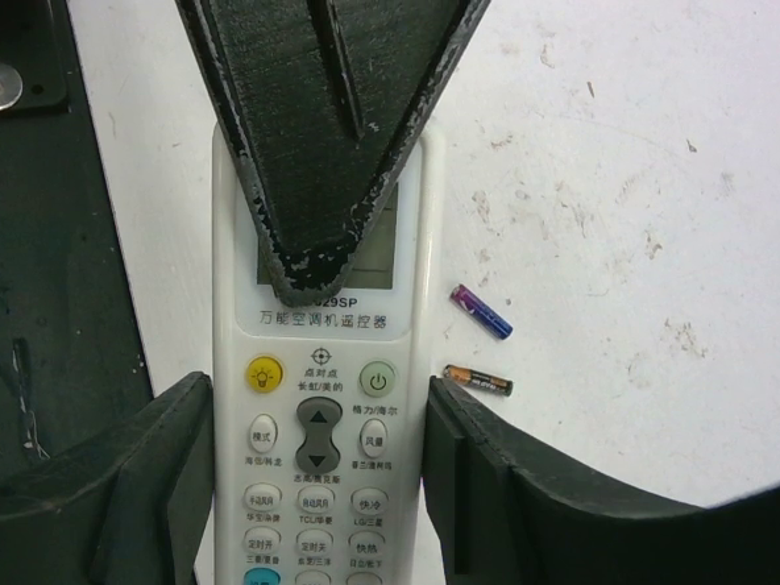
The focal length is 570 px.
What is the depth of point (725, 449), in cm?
38.3
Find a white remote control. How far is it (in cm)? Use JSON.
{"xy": [323, 365], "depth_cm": 12.4}
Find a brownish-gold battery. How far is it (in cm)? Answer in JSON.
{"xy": [490, 382], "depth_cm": 34.3}
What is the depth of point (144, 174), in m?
0.33
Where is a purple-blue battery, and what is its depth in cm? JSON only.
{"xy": [463, 297], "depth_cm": 35.0}
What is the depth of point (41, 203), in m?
0.31
